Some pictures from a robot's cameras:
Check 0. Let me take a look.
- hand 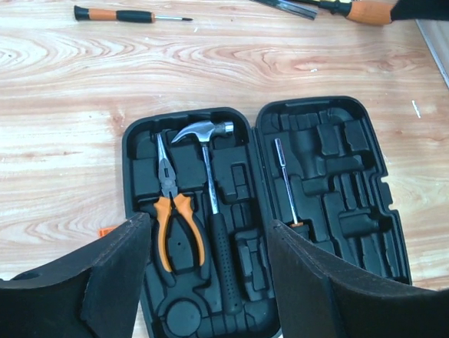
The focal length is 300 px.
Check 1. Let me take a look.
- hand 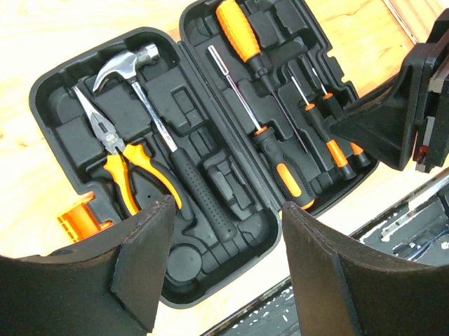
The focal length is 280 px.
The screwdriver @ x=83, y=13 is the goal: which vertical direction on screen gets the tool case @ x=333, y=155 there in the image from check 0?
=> up
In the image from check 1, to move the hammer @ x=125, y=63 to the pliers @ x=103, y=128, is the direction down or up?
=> down
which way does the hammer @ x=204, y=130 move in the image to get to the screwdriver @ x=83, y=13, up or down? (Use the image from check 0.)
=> up
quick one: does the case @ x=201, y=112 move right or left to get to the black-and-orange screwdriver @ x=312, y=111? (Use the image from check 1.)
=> right
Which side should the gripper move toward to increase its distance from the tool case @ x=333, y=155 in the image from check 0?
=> left
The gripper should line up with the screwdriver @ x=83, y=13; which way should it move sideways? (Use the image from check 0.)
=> left
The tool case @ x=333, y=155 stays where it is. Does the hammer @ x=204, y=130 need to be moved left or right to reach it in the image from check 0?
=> right
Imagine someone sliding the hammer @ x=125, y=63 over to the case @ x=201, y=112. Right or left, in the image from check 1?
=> right
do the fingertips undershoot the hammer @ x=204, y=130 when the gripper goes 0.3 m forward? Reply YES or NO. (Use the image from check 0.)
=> NO
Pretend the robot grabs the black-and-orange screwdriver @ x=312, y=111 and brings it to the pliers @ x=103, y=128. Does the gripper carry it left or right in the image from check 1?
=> left
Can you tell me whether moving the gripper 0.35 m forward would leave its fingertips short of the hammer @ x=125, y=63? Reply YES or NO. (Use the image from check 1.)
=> NO
